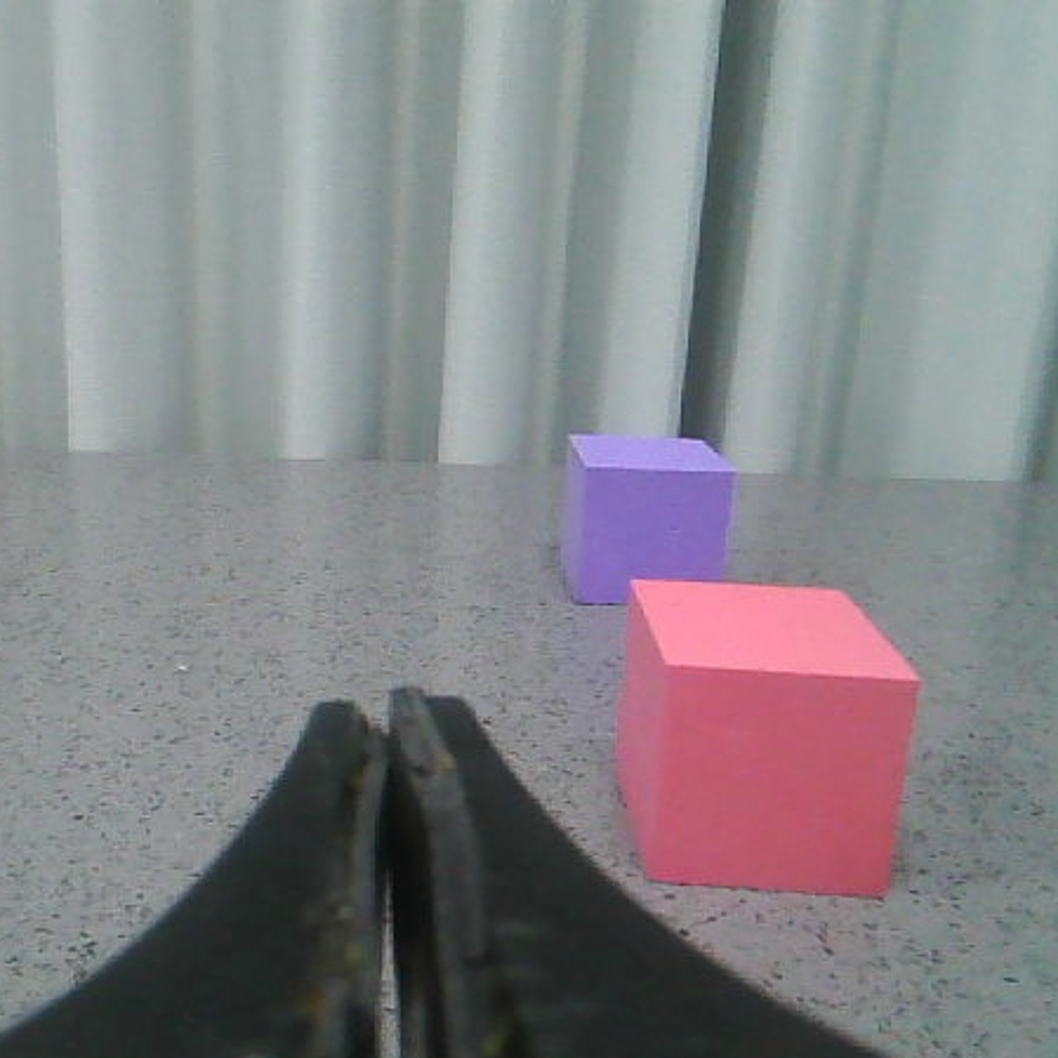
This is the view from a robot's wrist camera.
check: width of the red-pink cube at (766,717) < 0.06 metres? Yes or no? No.
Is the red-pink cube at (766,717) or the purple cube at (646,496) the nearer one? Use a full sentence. Checking the red-pink cube at (766,717) against the purple cube at (646,496), the one with less depth is the red-pink cube.
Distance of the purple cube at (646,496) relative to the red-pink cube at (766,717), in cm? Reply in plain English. Straight-line distance, the red-pink cube at (766,717) to the purple cube at (646,496): 19.8 centimetres.
